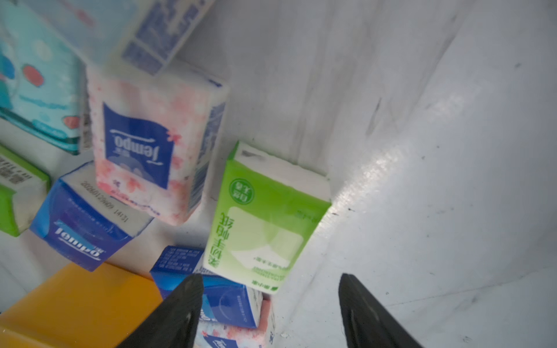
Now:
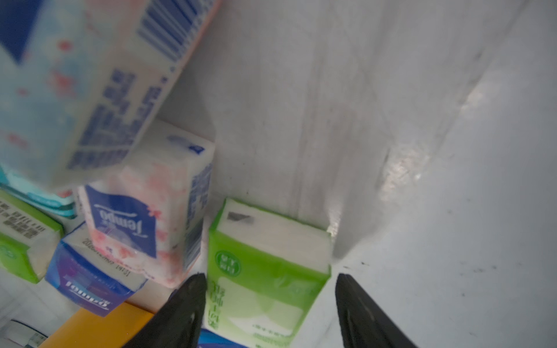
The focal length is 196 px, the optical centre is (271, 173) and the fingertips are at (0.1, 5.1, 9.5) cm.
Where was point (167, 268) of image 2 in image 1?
[175, 201]
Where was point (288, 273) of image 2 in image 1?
[295, 201]
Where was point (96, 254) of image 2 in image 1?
[95, 197]
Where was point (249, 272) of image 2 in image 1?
[261, 198]
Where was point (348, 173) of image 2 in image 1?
[345, 120]
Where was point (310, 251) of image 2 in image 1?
[314, 186]
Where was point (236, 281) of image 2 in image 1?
[247, 209]
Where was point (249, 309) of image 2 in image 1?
[253, 240]
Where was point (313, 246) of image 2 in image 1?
[316, 183]
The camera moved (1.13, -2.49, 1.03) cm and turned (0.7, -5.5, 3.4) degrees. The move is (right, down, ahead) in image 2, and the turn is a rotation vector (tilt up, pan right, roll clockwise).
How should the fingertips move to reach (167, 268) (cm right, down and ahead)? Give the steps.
In image 1: (175, 201)
Lens distortion: small
Without the rotation = (175, 201) rotated by (-0.7, 5.5, -3.4) degrees = (199, 207)
Parallax in y = 207 − 268 = -61 px
Pixels from centre = 207 − 173 = 34 px
Depth = (focal length × move down − pixels from centre × move ahead) / parallax = (196 × (-2.49) − 34 × 1.03) / (-61) = (-488.04 − 35.02) / (-61) = -523.06 / (-61) = 8.6 cm
Right of the camera ≈ -4.6 cm
Down from the camera ≈ 3.9 cm
From the fingertips = (right, down, depth) − fingertips = (-4.6, 3.9, 8.6) − (0.1, 5.1, 9.5) = (-4.7, -1.2, -0.9) cm
Between the fingers? maybe
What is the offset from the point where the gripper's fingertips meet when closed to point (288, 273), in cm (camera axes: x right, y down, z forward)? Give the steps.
In image 1: (295, 201)
Lens distortion: small
Without the rotation = (295, 201) rotated by (-0.7, 5.5, -3.4) degrees = (316, 202)
Parallax in y = 202 − 273 = -71 px
Pixels from centre = 202 − 173 = 29 px
Depth = (focal length × move down − pixels from centre × move ahead) / parallax = (196 × (-2.49) − 29 × 1.03) / (-71) = (-488.04 − 29.87) / (-71) = -517.91 / (-71) = 7.3 cm
Right of the camera ≈ 0.6 cm
Down from the camera ≈ 3.5 cm
From the fingertips = (right, down, depth) − fingertips = (0.6, 3.5, 7.3) − (0.1, 5.1, 9.5) = (0.5, -1.6, -2.2) cm
Between the fingers? no
